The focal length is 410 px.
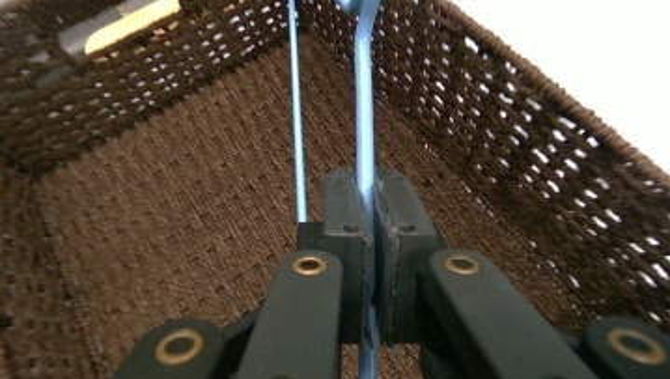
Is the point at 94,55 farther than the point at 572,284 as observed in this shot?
Yes

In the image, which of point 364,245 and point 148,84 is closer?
point 364,245

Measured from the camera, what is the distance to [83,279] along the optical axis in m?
0.268

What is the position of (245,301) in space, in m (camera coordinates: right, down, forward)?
(-0.056, 0.070, 0.253)

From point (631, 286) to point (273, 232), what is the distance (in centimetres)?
19.4

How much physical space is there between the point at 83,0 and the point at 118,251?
162 millimetres

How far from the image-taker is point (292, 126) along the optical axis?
30.5cm

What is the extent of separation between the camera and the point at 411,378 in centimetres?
22.7

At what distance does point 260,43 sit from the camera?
0.340 metres

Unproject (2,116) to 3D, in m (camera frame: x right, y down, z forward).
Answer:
(-0.222, -0.049, 0.260)

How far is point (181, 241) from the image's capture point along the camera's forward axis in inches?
10.75

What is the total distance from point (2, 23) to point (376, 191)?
0.256m

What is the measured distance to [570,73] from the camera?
315 millimetres

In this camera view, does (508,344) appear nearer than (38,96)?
Yes

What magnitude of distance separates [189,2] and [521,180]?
0.805ft

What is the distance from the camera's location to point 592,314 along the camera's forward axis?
22.3 centimetres

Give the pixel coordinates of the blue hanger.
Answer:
(364, 129)

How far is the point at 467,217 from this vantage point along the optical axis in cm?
26.0
